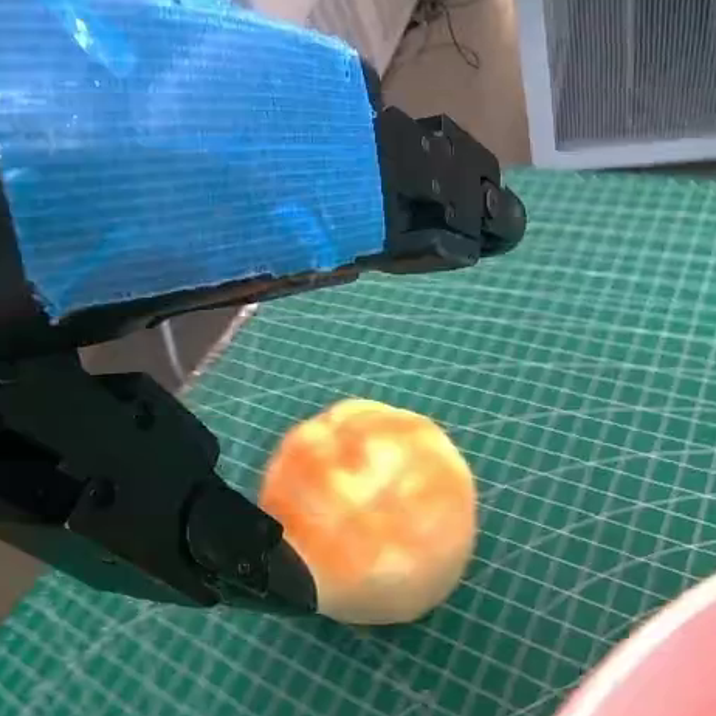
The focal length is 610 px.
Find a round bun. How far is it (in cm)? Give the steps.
Location: (369, 485)
Edges: (324, 413), (431, 607)
Size in pixels = √((431 − 324)² + (607 − 413)²) = 222 px
Physical size ≈ 7.4 cm
Distance = focal length × physical size ÷ size in pixels = 610 × 7.4 ÷ 222 = 20.3 cm
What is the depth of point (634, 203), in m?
0.303
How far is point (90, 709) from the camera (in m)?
0.213
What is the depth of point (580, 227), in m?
0.303
